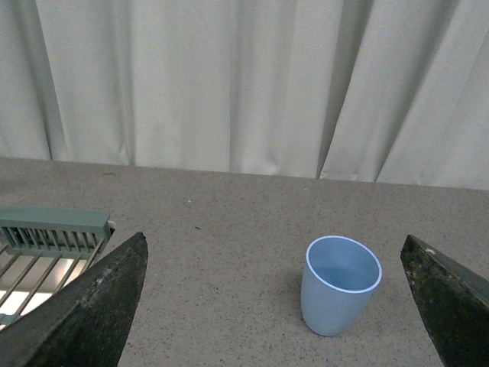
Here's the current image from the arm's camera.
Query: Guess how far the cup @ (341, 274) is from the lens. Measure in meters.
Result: 0.373 meters
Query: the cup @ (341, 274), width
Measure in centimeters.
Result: 7.3 centimeters
